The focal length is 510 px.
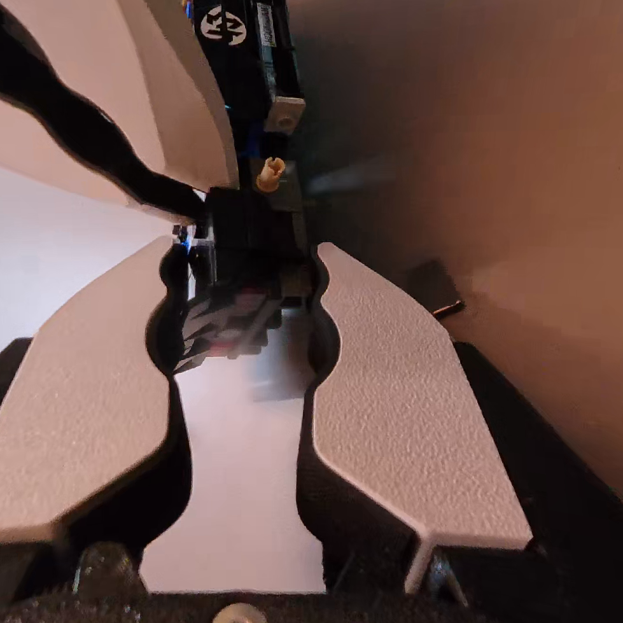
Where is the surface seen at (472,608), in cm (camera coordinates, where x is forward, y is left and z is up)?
(6.0, -1.7, -3.2)

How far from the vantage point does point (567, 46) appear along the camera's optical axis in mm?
151

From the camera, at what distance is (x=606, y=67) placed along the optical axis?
14.4cm

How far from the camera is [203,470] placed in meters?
0.171

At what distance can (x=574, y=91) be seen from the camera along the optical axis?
0.146 m

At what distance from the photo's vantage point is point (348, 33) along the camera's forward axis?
0.190 meters

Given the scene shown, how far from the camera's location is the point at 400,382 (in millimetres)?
87

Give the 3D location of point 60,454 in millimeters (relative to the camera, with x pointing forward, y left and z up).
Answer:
(68, 35, -20)

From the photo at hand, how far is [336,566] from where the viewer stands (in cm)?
14.2

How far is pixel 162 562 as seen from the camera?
16.9 centimetres

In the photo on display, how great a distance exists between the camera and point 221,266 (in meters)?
0.107

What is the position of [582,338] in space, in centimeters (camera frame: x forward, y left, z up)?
(13.1, -6.3, -0.6)
